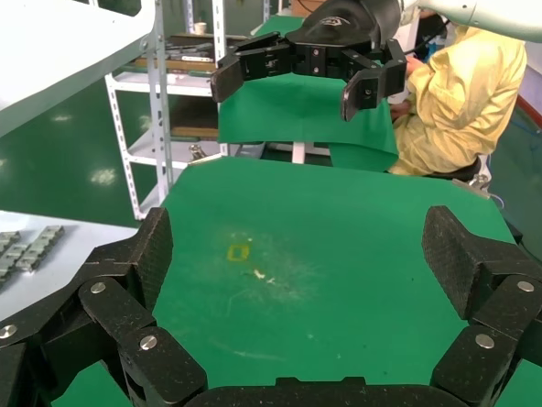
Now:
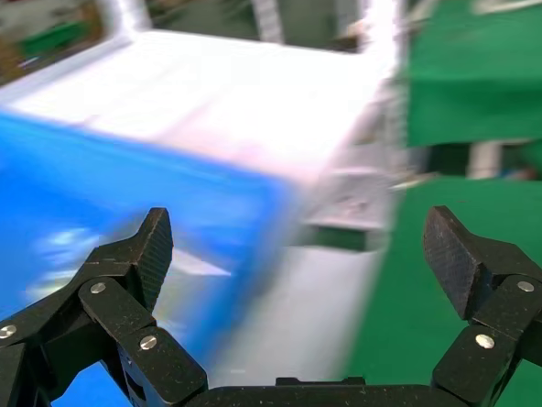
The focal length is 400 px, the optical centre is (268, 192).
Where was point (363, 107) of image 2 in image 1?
[105, 54]
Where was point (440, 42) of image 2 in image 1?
hidden
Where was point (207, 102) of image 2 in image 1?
out of view
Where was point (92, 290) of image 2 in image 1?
on the gripper
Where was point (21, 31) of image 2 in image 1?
out of view
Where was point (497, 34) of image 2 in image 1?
hidden
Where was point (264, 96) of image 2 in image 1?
[0, 33]
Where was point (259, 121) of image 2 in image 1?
out of view
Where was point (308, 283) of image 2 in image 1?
[74, 257]
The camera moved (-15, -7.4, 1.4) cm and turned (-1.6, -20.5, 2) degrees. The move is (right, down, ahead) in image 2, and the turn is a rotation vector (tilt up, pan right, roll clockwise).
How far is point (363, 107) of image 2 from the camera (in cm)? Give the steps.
Same point in image 1: (105, 54)
Lens distortion: small
With the camera's turn undone = (105, 54) rotated by (1.6, 20.5, -2) degrees = (251, 55)
Parallax in x = 251 - 363 = -112 px
Pixels from centre = 251 - 268 = -17 px
Depth = (focal length × move right - pixels from centre × move ahead) / parallax = (400 × (-15) - (-17) × 1.4) / (-112) = (-6000 - (-23.8)) / (-112) = -5976.2 / (-112) = 53.4 cm
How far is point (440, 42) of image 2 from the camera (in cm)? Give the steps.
Same point in image 1: hidden, so can't triangulate
Estimated depth ≈ 159.9 cm
